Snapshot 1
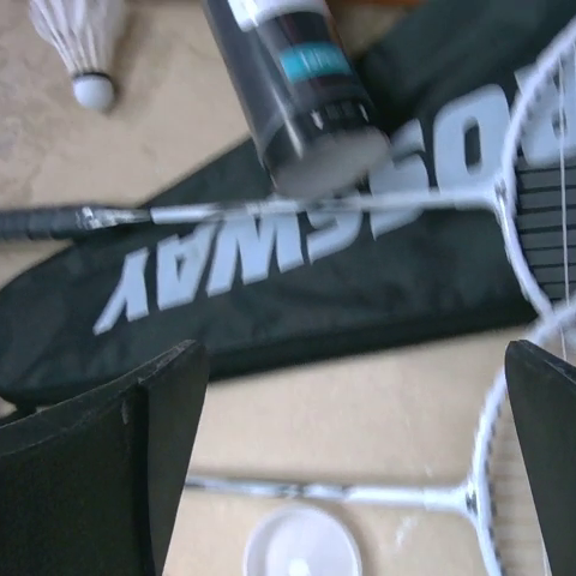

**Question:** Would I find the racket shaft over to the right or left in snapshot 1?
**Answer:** right

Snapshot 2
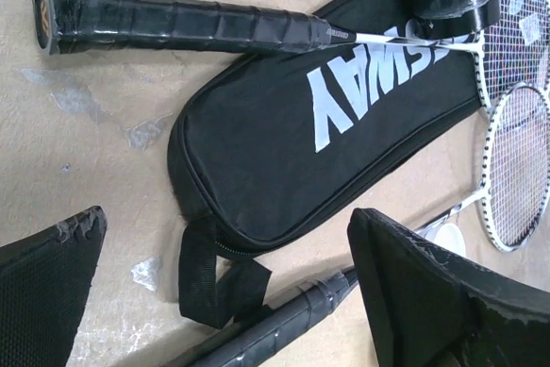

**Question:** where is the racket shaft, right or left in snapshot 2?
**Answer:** left

